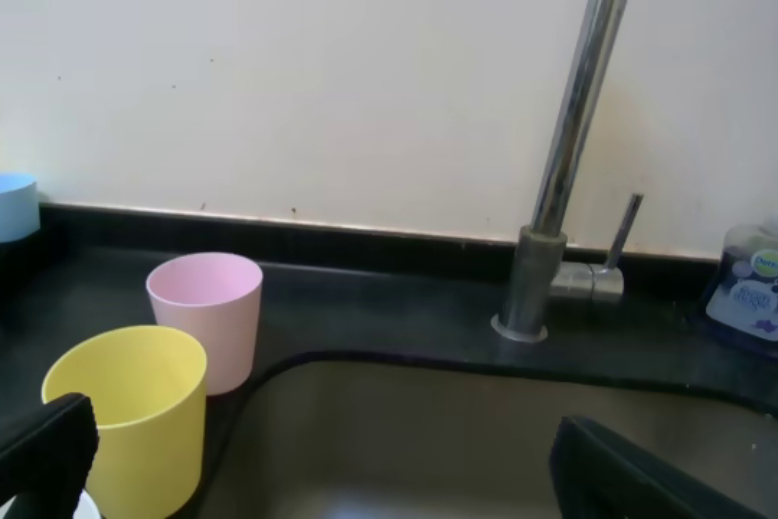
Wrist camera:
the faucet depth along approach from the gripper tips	27.7 cm.
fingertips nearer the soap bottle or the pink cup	The pink cup.
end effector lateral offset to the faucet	Right by 17.4 cm.
